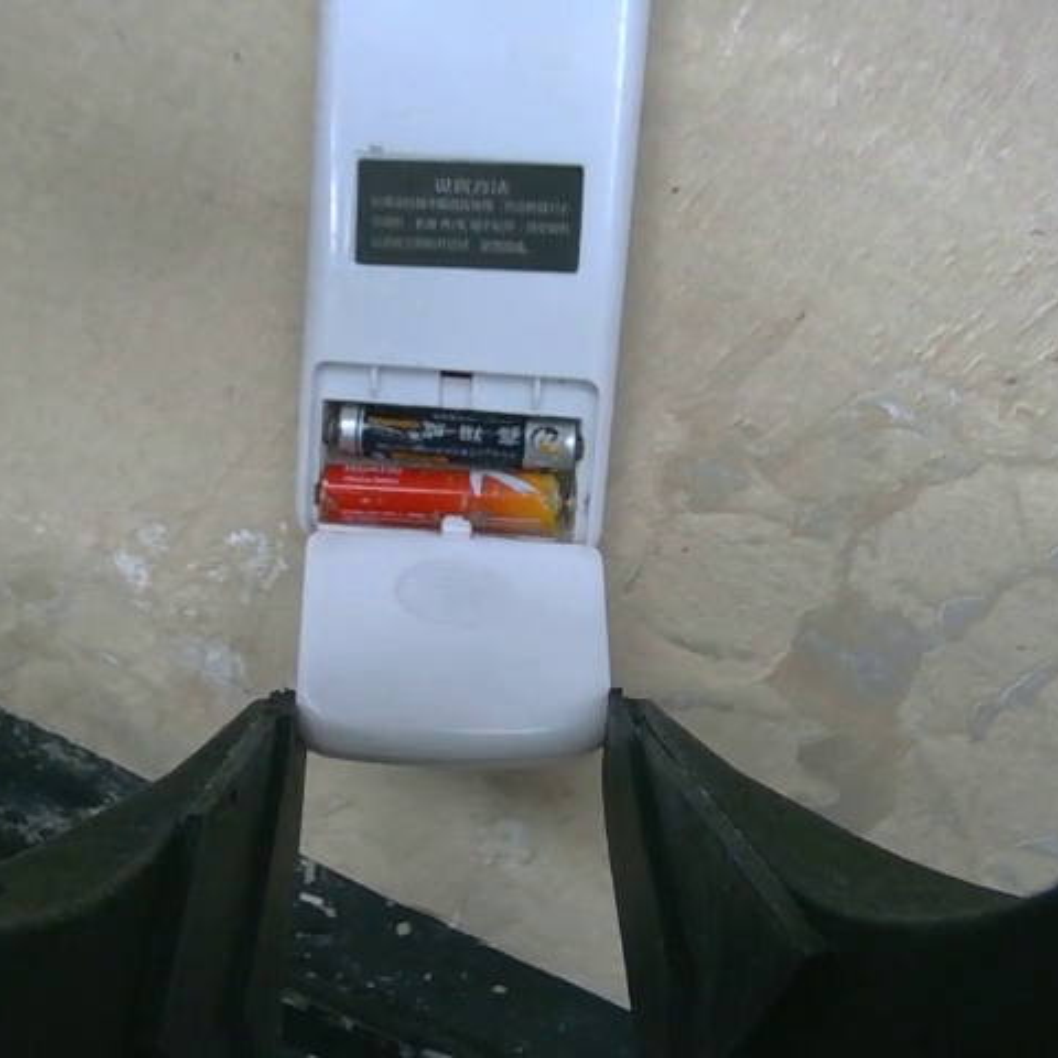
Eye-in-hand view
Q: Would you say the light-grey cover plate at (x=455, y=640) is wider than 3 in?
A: No.
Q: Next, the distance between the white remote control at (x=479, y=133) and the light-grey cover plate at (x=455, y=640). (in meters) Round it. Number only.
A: 0.08
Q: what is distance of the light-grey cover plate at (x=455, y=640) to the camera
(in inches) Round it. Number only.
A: 6
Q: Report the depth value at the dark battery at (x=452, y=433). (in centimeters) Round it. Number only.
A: 17
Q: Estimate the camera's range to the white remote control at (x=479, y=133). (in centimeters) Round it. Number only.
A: 15
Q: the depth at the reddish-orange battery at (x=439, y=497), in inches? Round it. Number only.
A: 7
